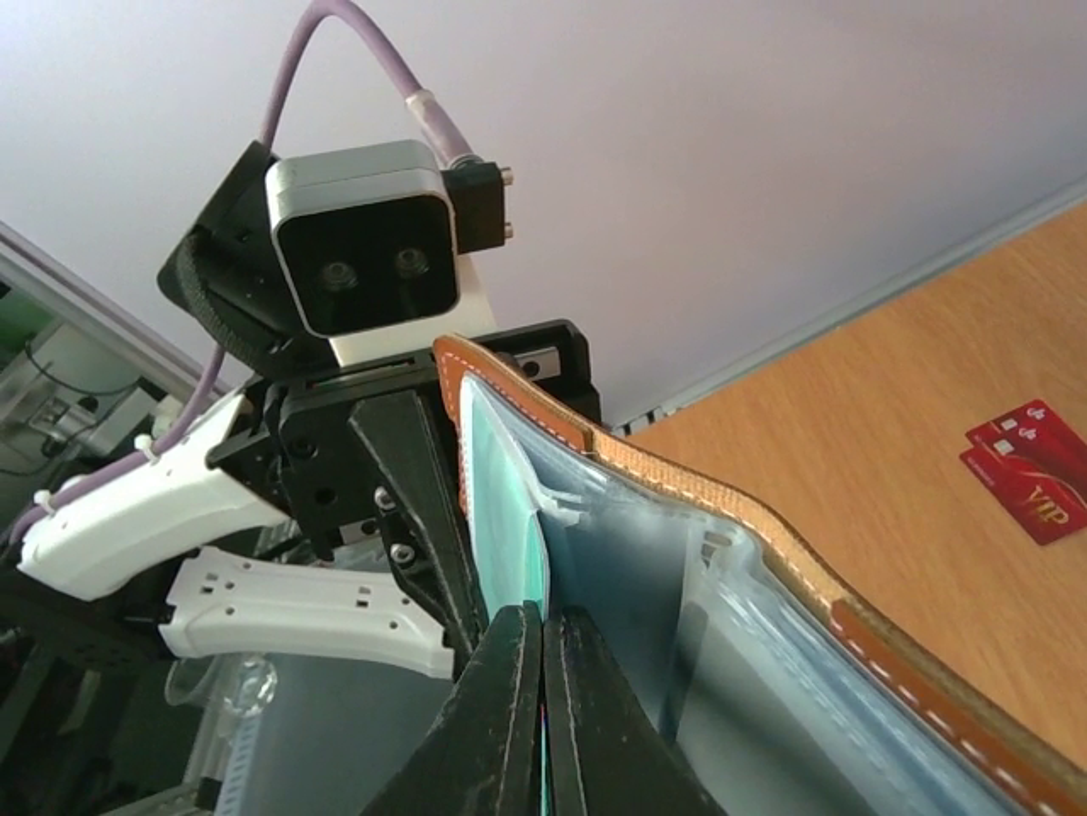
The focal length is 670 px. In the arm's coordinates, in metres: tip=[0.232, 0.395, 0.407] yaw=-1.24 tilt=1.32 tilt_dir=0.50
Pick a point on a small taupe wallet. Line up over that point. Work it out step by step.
Small taupe wallet: pixel (794, 697)
Where the gripper would land: (543, 640)
Gap right in the picture ≈ 0.032 m
Gap up in the picture ≈ -0.013 m
Picture right, in the arm's axes = (cos(yaw), sin(yaw)) = (cos(-1.24), sin(-1.24)) = (0.325, -0.946)
Picture up, in the arm's axes = (-sin(yaw), cos(yaw)) = (0.946, 0.325)
Move = gap right × picture right + gap up × picture up = 0.032 × (0.325, -0.946) + (-0.013) × (0.946, 0.325) = (-0.002, -0.034) m
New position = tip + move = (0.232, 0.395) + (-0.002, -0.034) = (0.230, 0.361) m
Distance to move = √((-0.002)² + (-0.034)²) = 0.034 m
Lined up already (within 0.02 m)? 0.034 ≥ 0.02, so no
